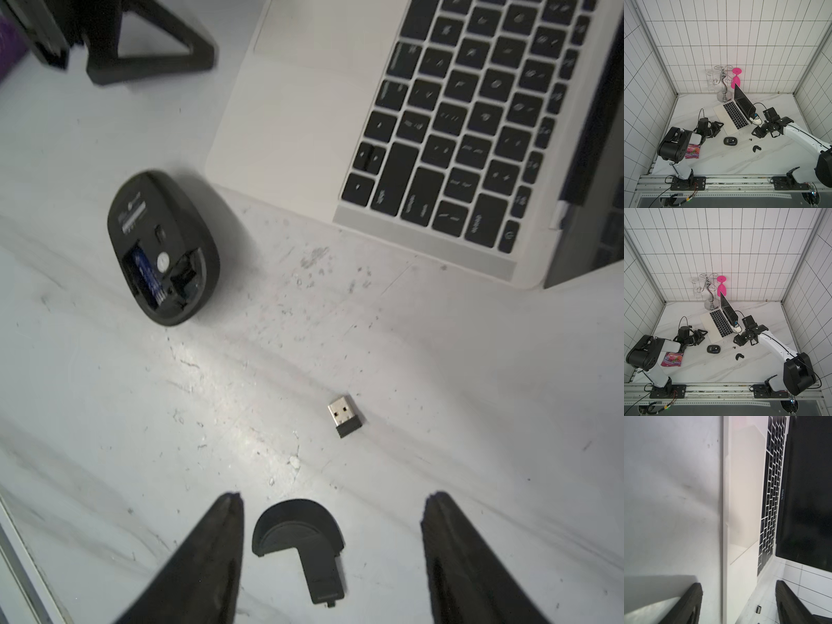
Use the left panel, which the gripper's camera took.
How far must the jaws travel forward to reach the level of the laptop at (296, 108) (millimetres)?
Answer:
207 mm
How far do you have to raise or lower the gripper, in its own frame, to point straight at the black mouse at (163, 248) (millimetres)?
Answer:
Up by 25 mm
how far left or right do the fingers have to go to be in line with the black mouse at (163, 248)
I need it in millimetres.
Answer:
Left by 106 mm
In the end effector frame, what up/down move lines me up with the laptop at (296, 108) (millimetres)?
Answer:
Up by 98 mm
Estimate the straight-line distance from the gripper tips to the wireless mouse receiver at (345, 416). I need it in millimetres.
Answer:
111 mm
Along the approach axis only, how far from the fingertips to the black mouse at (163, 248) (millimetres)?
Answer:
144 mm
